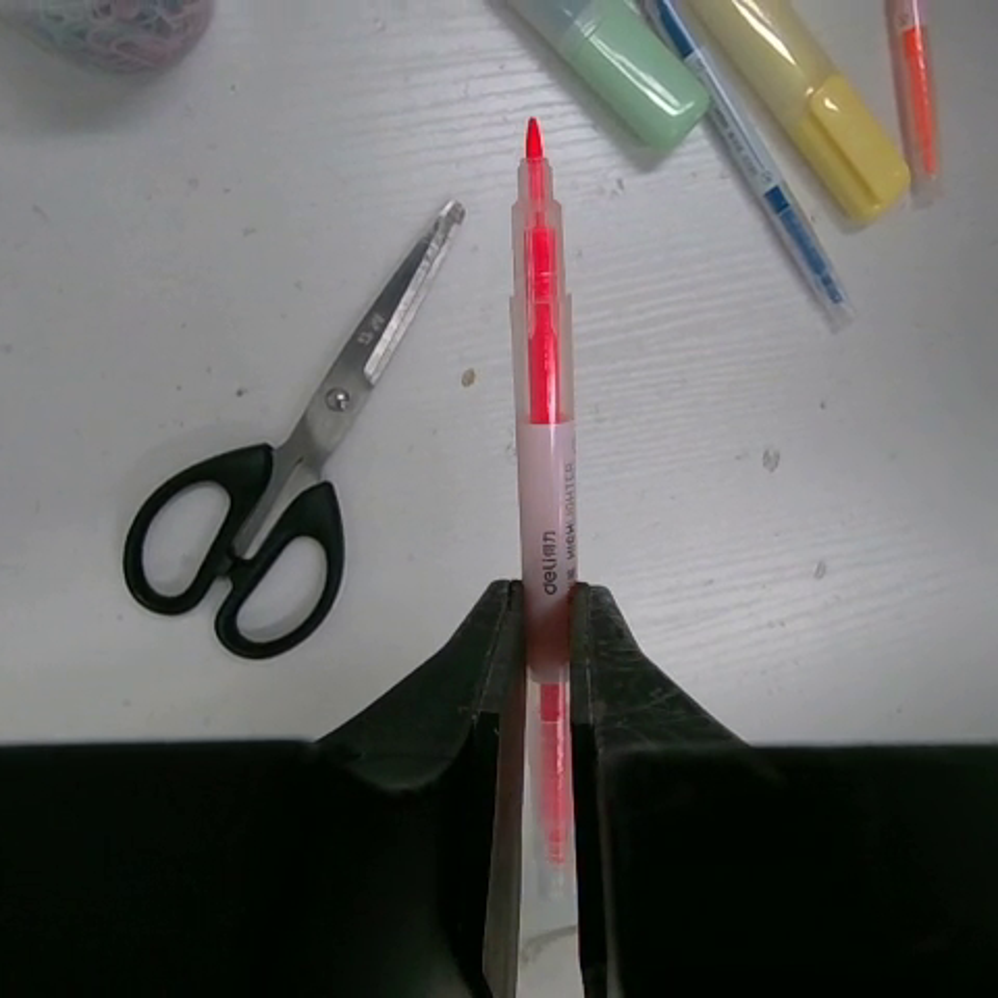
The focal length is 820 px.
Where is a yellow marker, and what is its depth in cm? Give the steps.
Pixel: (764, 36)
Endpoints: (775, 115), (836, 69)
Size in pixels = sqrt((836 - 775)^2 + (115 - 69)^2) = 76 px
Physical size ≈ 2.3 cm
Distance from the camera = focal length * physical size / size in pixels = 820 * 2.3 / 76 = 24.8 cm
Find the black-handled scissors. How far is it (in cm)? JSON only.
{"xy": [256, 477], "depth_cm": 25.2}
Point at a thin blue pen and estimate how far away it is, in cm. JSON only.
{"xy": [728, 115], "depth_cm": 25.6}
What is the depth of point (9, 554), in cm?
24.8
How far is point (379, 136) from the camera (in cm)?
24.6
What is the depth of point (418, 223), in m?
0.25
